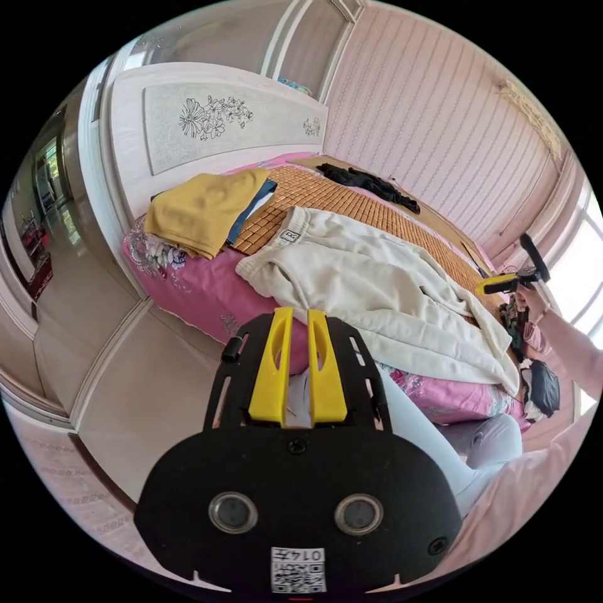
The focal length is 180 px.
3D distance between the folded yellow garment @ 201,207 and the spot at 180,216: 5 cm
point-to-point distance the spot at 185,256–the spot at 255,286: 22 cm
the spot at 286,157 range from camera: 109 cm
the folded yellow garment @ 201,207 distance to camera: 34 cm
